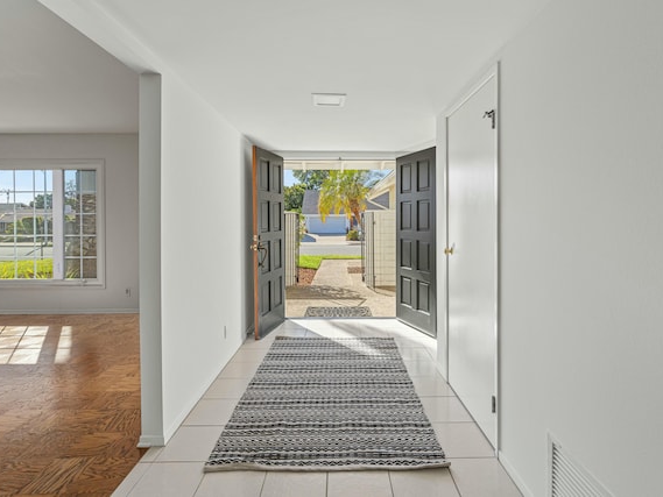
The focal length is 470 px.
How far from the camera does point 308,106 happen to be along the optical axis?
3.78m

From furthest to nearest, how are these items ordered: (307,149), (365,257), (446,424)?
(365,257), (307,149), (446,424)

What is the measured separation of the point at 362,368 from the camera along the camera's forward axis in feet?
13.6

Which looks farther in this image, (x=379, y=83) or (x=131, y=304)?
(x=131, y=304)

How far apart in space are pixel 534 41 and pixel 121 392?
3.63m

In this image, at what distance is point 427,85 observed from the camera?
127 inches

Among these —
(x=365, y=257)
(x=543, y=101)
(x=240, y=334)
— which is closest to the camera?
(x=543, y=101)

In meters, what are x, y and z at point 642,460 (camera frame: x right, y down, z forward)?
(0.89, 0.60, 1.32)

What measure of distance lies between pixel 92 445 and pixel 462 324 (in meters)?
2.49

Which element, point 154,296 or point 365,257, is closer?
point 154,296

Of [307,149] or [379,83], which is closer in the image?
[379,83]

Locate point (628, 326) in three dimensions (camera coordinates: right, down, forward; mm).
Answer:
(896, 236, 1401)

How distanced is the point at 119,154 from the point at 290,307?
132 inches

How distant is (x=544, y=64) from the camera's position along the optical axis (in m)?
1.99

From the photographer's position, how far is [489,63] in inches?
107

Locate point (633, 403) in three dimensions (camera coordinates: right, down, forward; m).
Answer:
(0.89, 0.46, 1.37)

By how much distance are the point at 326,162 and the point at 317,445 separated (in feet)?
14.9

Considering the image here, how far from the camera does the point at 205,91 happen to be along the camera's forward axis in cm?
338

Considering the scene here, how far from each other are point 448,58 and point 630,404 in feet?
6.74

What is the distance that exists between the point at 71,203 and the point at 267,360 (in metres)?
4.29

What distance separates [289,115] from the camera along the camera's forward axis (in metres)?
4.10

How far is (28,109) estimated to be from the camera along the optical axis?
17.3 feet

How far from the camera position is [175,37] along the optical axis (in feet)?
7.90
